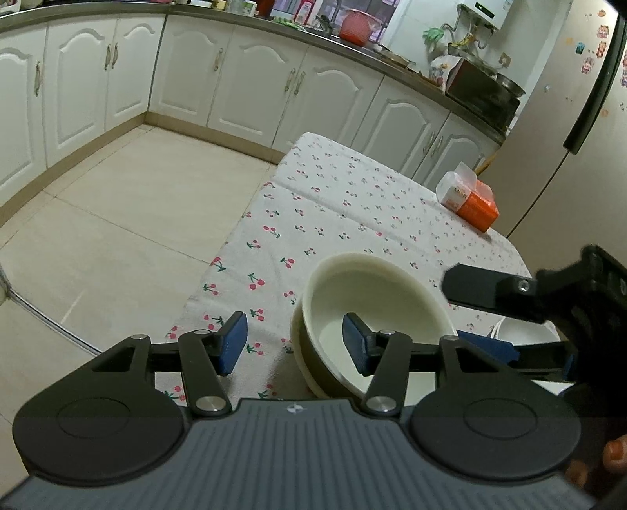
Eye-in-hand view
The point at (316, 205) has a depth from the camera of 34 cm.
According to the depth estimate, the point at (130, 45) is 91 cm from the camera.
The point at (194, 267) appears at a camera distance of 89 cm.
